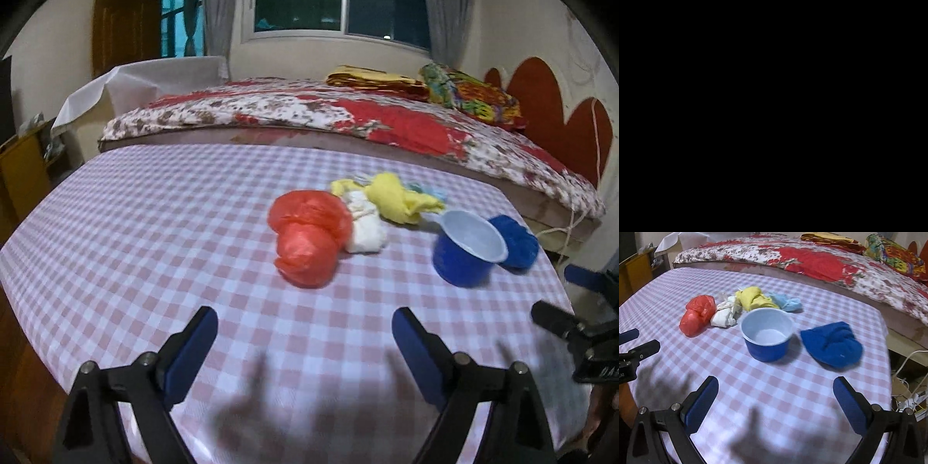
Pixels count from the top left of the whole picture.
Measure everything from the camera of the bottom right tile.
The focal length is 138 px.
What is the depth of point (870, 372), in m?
0.192
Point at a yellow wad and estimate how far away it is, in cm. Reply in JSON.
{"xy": [753, 300], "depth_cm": 27.4}
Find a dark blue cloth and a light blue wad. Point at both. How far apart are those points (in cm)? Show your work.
Dark blue cloth: pixel (832, 344), depth ≈ 19.2 cm
Light blue wad: pixel (787, 301), depth ≈ 29.7 cm
Difference across the image ≈ 10.6 cm
Depth difference = 29.7 - 19.2 = 10.5 cm
Total distance = √(difference across the image² + depth difference²) = √(10.6² + 10.5²) = 14.9 cm
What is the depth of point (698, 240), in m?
0.809
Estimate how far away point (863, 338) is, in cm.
25.1
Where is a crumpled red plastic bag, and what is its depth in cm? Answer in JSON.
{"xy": [698, 315], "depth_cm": 24.9}
